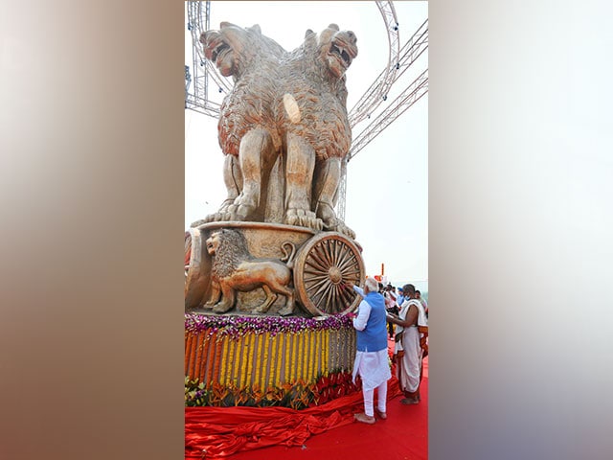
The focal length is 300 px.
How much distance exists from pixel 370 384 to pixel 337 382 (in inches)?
16.2

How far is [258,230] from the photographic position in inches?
156

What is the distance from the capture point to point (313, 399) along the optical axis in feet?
10.6

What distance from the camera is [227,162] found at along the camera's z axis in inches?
182

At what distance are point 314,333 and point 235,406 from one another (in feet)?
3.56

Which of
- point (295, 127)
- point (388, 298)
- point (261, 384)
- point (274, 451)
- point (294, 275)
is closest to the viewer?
point (274, 451)

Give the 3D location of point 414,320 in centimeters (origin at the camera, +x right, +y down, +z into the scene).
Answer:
(130, 110, 361)

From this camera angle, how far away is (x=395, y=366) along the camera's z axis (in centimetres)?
437

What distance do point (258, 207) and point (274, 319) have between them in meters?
1.75

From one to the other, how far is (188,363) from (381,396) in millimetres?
2107

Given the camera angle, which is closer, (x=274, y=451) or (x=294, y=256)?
(x=274, y=451)

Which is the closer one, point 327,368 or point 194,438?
point 194,438

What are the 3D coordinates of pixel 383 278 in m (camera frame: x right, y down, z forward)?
(2.05, 1.28, 7.91)

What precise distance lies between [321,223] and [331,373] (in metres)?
1.88

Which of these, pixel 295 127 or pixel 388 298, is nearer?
pixel 295 127

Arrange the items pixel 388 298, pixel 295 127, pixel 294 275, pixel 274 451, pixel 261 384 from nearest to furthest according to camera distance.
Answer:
pixel 274 451 → pixel 261 384 → pixel 294 275 → pixel 295 127 → pixel 388 298

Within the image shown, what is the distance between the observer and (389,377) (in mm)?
3211

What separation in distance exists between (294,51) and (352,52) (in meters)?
0.93

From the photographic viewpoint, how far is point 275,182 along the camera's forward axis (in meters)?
4.59

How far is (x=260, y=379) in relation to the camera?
3121mm

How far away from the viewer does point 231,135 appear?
14.7 ft

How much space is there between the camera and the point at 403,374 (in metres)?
3.67

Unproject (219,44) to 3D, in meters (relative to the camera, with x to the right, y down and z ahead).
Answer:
(-1.29, -2.76, 4.44)
